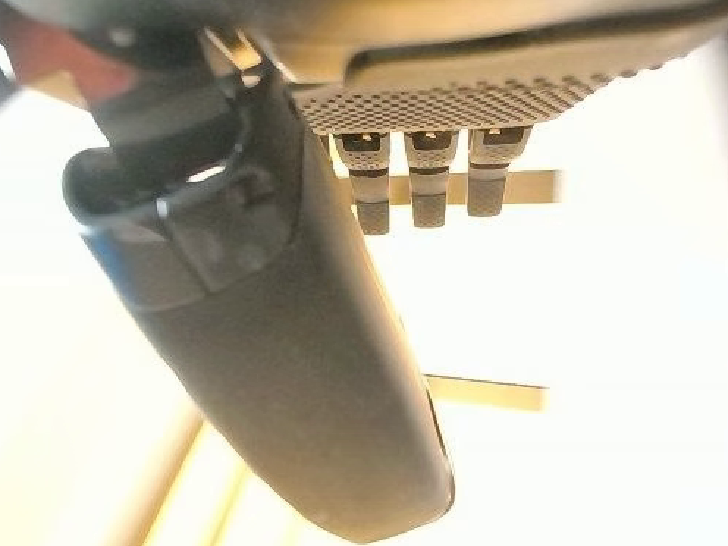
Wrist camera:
Q1. distance camera the spot at pixel x=328, y=103
(1) 1.6 cm (2) 3.5 cm (3) 7.4 cm (4) 15.8 cm
A1. 3

Q2. Is the separation between the spot at pixel x=176, y=40 and the camera under 9 cm?
(1) Yes (2) No
A2. 1

Q3. Could you check which is nearer to the camera, the spot at pixel x=369, y=314 or the spot at pixel x=457, y=124?
(1) the spot at pixel x=369, y=314 (2) the spot at pixel x=457, y=124
A3. 1

Q4. What's the distance from my viewpoint to the spot at pixel x=276, y=19?
(1) 5.1 cm (2) 11.1 cm (3) 7.5 cm (4) 16.4 cm
A4. 1

Q5. Depth to the spot at pixel x=244, y=377, please.
(1) 3.8 cm (2) 6.5 cm (3) 2.2 cm (4) 11.0 cm
A5. 2

Q6. Estimate depth: the spot at pixel x=285, y=90.
(1) 5.8 cm (2) 12.1 cm (3) 2.8 cm (4) 25.2 cm
A6. 1

Q7. How far do you reckon the spot at pixel x=369, y=314 is from the spot at pixel x=276, y=19?
(1) 2.0 cm (2) 7.3 cm (3) 3.8 cm
A7. 3

